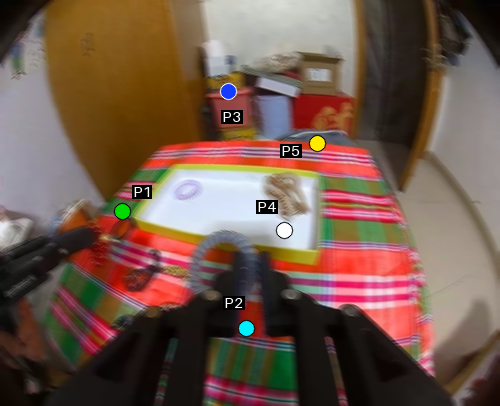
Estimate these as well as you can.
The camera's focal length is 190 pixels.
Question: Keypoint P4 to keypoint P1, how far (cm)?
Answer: 31.5 cm

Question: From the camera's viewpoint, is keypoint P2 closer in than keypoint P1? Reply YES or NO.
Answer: YES

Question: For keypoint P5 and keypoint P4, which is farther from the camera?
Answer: Keypoint P5

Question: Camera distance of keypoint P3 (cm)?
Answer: 84.3 cm

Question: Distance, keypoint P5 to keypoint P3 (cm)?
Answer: 66.3 cm

